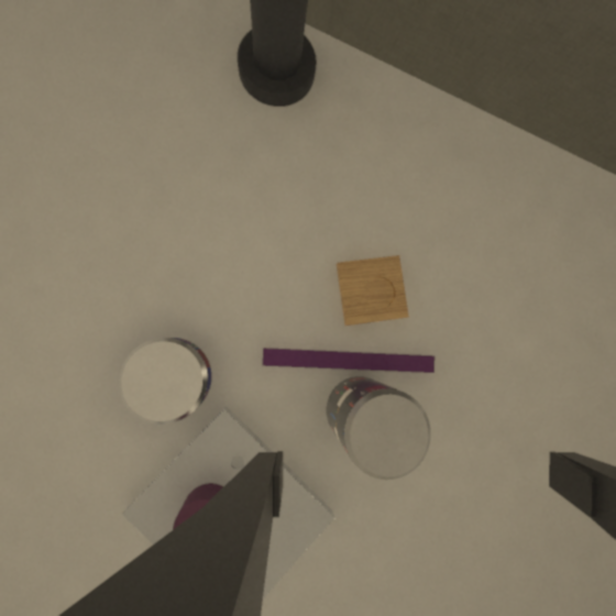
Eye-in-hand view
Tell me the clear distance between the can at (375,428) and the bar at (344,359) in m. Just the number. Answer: 0.007
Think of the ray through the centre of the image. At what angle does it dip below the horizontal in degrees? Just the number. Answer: 83
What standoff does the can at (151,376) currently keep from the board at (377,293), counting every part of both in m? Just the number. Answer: 0.154
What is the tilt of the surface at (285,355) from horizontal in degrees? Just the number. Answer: 0
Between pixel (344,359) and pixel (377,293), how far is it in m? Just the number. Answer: 0.084
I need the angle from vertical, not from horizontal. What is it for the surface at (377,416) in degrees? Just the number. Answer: 90
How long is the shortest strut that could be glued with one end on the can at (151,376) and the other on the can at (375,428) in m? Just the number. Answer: 0.127
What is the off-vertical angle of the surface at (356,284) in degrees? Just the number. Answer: 90
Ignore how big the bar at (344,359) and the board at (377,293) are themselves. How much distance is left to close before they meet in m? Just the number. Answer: 0.029
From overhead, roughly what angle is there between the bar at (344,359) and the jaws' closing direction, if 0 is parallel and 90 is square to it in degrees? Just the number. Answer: 3
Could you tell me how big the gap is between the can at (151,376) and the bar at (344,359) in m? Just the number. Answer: 0.054
